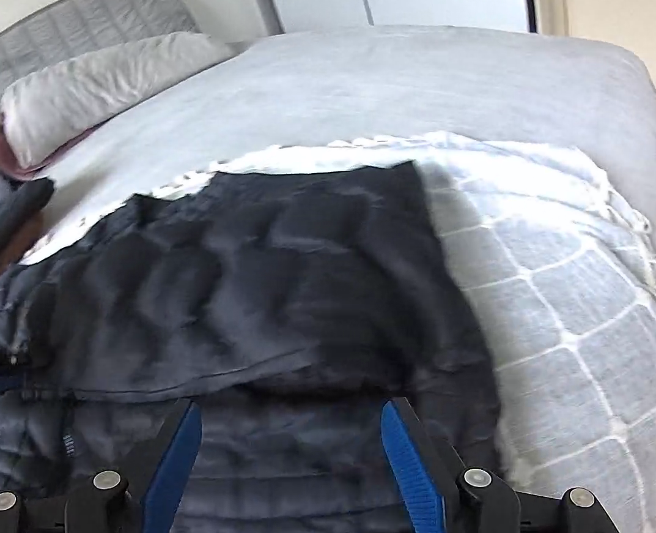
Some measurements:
Range to pixel (x=0, y=138)?
=> about 86.2 cm
Pixel (x=328, y=154) and pixel (x=574, y=426): distance?
=> about 40.8 cm
Could you estimate how far pixel (x=51, y=44) is from the camera?
=> about 115.6 cm
Find the distance between pixel (x=140, y=237) and the camera.
=> about 32.4 cm
Assess if pixel (x=574, y=426) is at a larger distance from the camera than pixel (x=74, y=104).
=> no
If you stretched a string from pixel (x=51, y=44) straight to pixel (x=0, y=138), how long would it be?
=> about 66.6 cm
Is pixel (x=316, y=136) or is pixel (x=328, y=154) the farther one from the camera?
=> pixel (x=316, y=136)
How far does pixel (x=316, y=136) sit from pixel (x=140, y=237)?
=> about 33.8 cm
